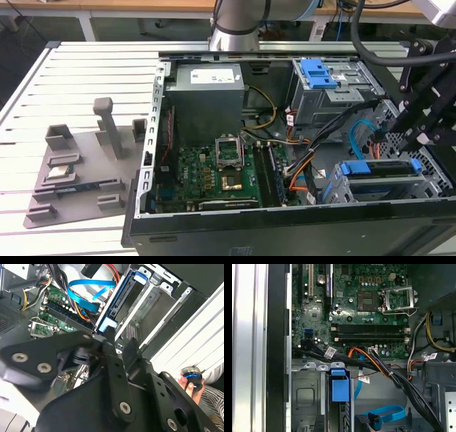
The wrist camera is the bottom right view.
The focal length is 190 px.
In camera coordinates, the disk near (338, 396) has a depth of 8.9 inches.
Looking at point (345, 323) and point (285, 423), the camera sits closer to point (285, 423).
The camera's distance to point (404, 274) comes out to 16.1 inches.
Point (303, 378) is at a depth of 14.6 inches.
